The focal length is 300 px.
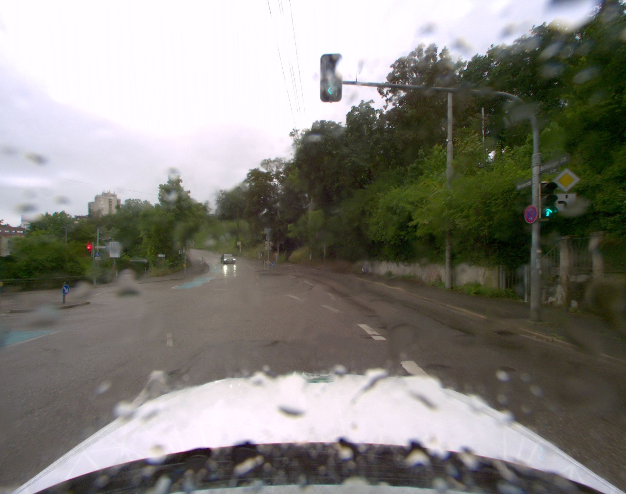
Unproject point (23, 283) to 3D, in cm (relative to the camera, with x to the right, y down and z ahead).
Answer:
(-2099, 265, 2099)

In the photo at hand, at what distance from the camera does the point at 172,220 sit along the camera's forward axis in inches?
1354

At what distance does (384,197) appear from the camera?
20.4 meters

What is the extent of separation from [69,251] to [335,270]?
2379 centimetres

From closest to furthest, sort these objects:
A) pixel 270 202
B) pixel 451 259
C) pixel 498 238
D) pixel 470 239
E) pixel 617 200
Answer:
pixel 617 200
pixel 498 238
pixel 470 239
pixel 451 259
pixel 270 202

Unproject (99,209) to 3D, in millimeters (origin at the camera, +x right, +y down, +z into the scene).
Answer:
(-55308, -9454, 76301)

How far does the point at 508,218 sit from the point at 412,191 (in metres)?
6.89

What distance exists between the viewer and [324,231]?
1490 inches

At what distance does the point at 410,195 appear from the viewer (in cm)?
1757

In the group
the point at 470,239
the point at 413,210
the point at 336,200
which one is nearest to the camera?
the point at 470,239

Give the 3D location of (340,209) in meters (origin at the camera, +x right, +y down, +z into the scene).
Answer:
(2.77, -3.71, 30.60)

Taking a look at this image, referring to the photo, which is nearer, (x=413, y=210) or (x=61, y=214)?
(x=413, y=210)

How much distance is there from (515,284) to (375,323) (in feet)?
22.9

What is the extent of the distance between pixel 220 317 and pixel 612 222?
33.2 ft

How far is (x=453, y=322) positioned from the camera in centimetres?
759

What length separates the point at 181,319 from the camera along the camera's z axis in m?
8.40

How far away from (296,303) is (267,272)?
1918cm

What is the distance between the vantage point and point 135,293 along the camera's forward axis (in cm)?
1612

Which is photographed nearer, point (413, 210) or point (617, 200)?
point (617, 200)

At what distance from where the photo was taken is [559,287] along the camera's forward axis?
865cm

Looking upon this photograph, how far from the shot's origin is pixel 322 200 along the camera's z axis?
1275 inches

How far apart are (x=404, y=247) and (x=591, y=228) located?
10783 millimetres
